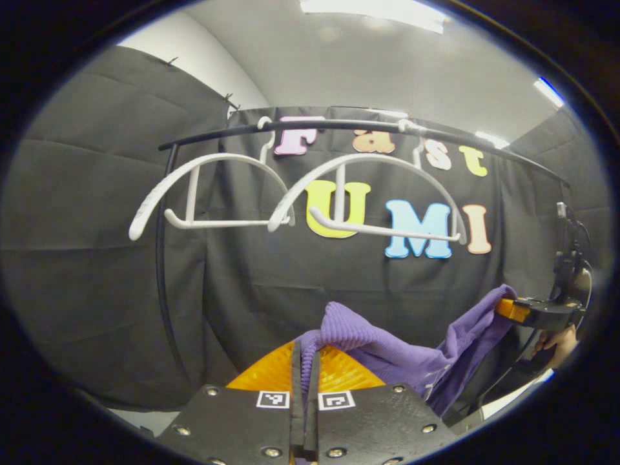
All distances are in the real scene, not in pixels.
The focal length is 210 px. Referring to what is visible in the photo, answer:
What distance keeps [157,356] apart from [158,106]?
138.9cm

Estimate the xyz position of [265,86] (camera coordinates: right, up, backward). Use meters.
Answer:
(-0.542, 2.186, -2.009)

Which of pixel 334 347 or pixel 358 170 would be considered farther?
pixel 358 170

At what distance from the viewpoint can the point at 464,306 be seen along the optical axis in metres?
0.72

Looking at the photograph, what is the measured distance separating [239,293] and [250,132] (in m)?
0.85

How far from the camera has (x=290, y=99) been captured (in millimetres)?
2358

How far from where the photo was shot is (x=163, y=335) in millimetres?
689

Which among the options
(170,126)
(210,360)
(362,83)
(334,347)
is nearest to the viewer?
(334,347)

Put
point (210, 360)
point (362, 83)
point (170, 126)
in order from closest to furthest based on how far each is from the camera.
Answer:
point (170, 126), point (210, 360), point (362, 83)

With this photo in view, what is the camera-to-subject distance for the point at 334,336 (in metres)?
0.13

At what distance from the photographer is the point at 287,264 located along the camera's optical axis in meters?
0.89

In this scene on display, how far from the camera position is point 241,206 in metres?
1.00

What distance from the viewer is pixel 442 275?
0.77 meters

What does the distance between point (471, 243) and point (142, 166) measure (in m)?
1.54

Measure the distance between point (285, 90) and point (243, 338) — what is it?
3.06m

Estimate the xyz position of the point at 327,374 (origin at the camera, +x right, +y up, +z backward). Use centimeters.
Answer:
(1.1, -9.0, -8.9)

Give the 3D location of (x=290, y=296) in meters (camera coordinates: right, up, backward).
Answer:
(-0.085, -0.320, -0.871)

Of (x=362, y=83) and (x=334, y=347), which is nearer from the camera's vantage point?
(x=334, y=347)

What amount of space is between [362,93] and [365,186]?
221.9 centimetres

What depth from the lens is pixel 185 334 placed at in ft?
2.57

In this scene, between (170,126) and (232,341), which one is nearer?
(170,126)

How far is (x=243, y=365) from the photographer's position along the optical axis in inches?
34.95

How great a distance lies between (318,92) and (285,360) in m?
3.07
